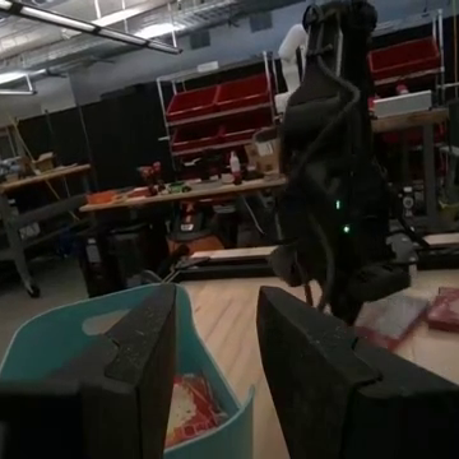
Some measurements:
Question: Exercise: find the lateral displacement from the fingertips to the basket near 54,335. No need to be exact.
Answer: Left by 0.16 metres.

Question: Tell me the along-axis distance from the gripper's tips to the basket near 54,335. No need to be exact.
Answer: 0.29 metres.

